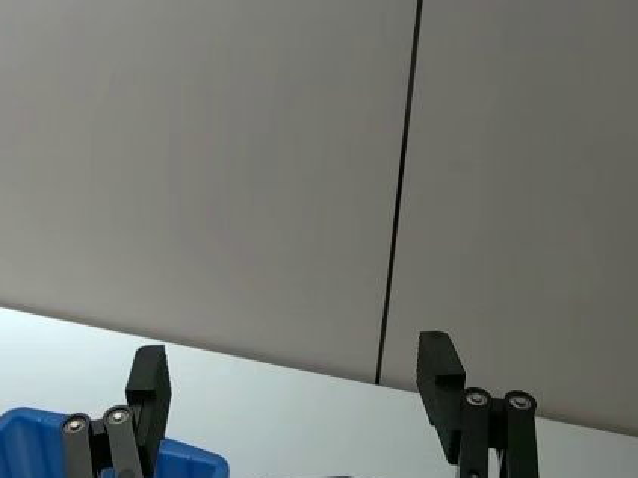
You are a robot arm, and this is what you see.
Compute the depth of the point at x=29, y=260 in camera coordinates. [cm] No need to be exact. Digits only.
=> 64
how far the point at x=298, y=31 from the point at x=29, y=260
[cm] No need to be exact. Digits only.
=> 39
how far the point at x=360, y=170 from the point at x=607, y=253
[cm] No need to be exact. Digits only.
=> 21
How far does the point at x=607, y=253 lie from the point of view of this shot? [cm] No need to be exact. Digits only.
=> 50
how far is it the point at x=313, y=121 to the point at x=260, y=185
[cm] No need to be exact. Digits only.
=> 8
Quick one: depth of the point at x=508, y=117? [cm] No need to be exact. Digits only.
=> 48
